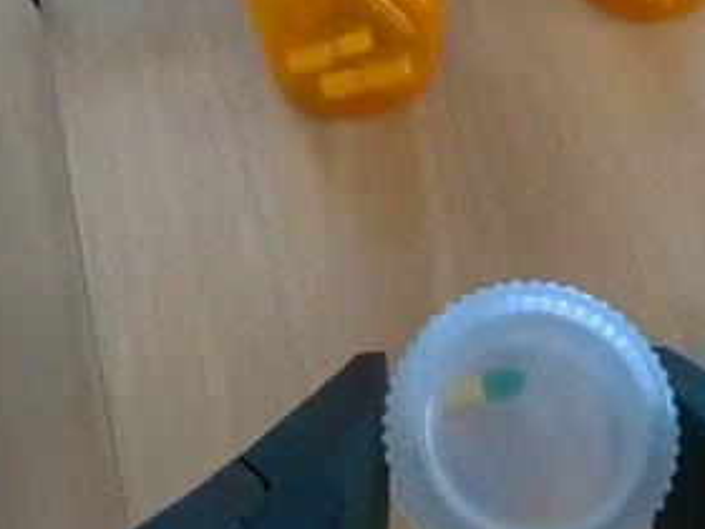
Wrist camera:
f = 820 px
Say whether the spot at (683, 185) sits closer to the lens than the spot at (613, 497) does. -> no
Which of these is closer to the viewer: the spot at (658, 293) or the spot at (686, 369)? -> the spot at (686, 369)
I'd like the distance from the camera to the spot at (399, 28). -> approximately 15.0 centimetres
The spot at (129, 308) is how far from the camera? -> approximately 15.6 centimetres
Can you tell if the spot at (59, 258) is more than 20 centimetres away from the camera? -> yes
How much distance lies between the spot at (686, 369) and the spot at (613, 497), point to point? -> approximately 2.2 centimetres
